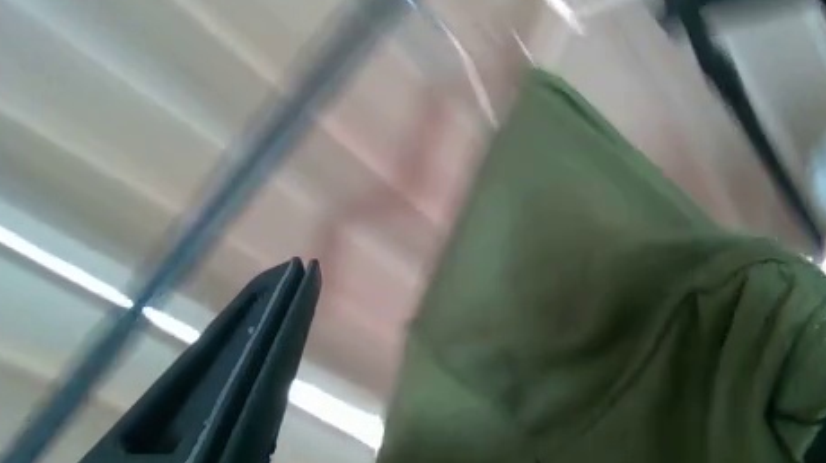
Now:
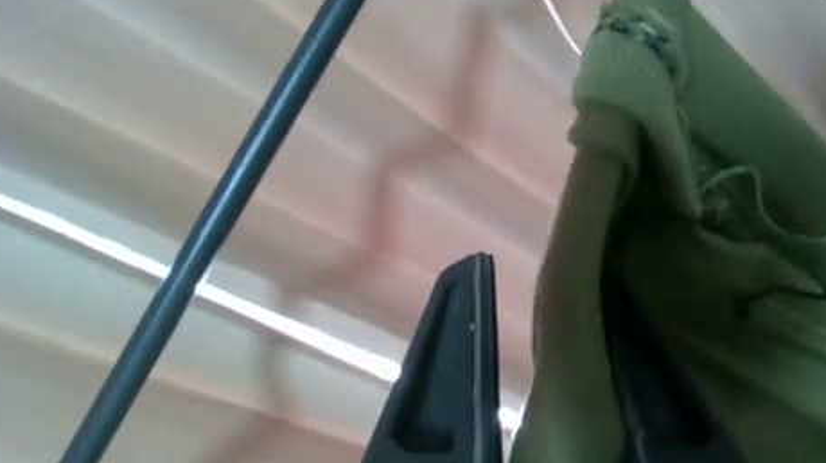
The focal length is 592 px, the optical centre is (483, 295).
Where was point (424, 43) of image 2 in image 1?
[384, 111]
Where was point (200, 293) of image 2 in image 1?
[147, 318]
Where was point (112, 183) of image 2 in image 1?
[74, 210]
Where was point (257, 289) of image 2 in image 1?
[203, 319]
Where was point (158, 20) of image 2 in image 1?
[140, 68]
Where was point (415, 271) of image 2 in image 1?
[355, 313]
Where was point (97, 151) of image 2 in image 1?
[64, 179]
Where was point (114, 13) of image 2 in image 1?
[98, 58]
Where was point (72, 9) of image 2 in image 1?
[59, 51]
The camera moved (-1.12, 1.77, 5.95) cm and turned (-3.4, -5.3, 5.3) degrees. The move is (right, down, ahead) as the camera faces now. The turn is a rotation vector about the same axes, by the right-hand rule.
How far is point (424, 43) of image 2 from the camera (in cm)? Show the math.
In image 1: (384, 111)
Lens distortion: small
Corrected for the turn = (384, 111) rotated by (3.4, 5.3, -5.3) degrees = (420, 82)
Parallax in y = 82 - 43 = 39 px
Pixels from centre = 82 - 295 = -213 px
Depth = (focal length × move down - pixels from centre × move ahead) / parallax = (592 × 1.77 - (-213) × 5.95) / 39 = (1047.84 - (-1267.35)) / 39 = 2315.19 / 39 = 59.4 cm
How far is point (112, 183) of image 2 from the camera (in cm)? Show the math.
In image 1: (74, 210)
Lens distortion: small
Corrected for the turn = (74, 210) rotated by (3.4, 5.3, -5.3) degrees = (140, 214)
Parallax in y = 214 - 183 = 31 px
Pixels from centre = 214 - 295 = -81 px
Depth = (focal length × move down - pixels from centre × move ahead) / parallax = (592 × 1.77 - (-81) × 5.95) / 31 = (1047.84 - (-481.95)) / 31 = 1529.79 / 31 = 49.3 cm
